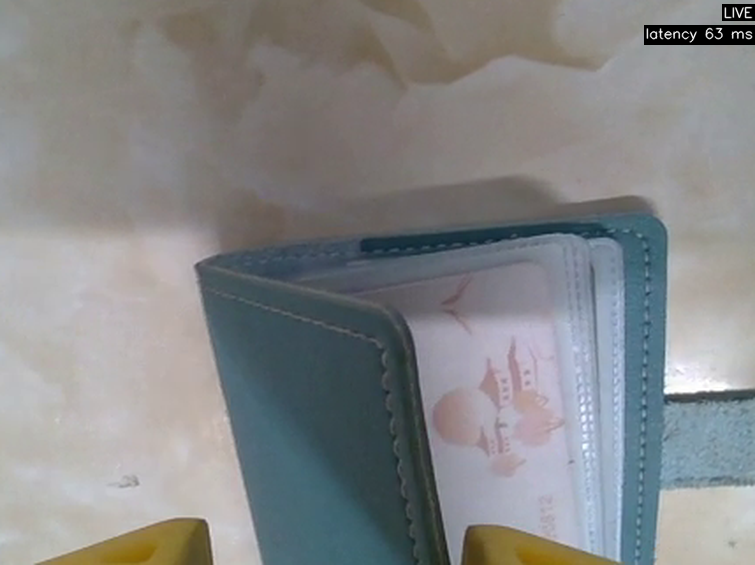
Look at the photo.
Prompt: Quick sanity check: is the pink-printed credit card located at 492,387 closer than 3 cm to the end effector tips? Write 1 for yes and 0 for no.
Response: 0

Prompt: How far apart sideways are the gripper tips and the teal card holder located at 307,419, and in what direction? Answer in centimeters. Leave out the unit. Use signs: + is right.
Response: -0.5

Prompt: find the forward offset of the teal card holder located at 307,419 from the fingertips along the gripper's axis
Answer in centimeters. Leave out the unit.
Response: 1.8

